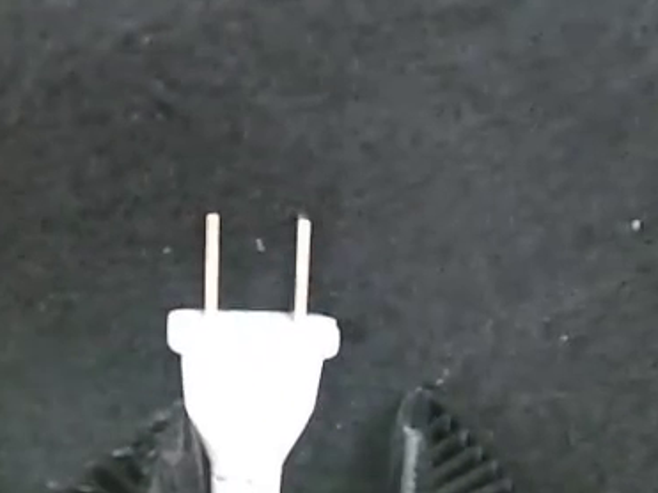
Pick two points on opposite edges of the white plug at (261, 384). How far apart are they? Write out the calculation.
Real span ≈ 2.0 cm
Edge pixels: (184, 401), (320, 372)
Apparent span = sqrt((320 - 184)^2 + (401 - 372)^2) = 139 px
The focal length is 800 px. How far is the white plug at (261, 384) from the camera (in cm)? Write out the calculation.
Depth = focal length * real span / apparent span = 800 * 2.0 / 139 = 11.5 cm
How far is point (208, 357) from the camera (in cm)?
11.2
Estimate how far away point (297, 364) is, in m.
0.114
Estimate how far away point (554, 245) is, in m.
0.119
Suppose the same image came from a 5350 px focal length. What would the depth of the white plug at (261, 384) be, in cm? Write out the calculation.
Depth = focal length * real span / apparent span = 5350 * 2.0 / 139 = 77.0 cm
